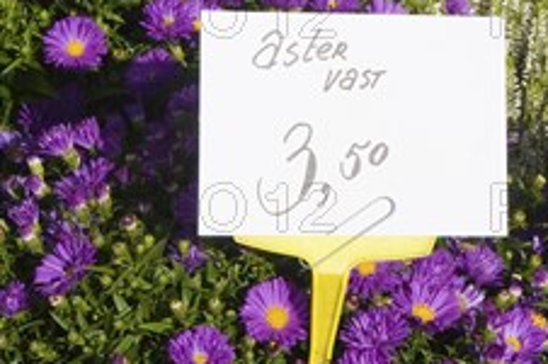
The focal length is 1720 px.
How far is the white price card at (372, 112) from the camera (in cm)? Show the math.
Opposite edges: (198, 125), (506, 125)
Actual size: about 31.2 cm
Size in the image = 506 - 198 = 308 px
Depth = focal length * actual size / size in the image = 1720 * 31.2 / 308 = 174.2 cm
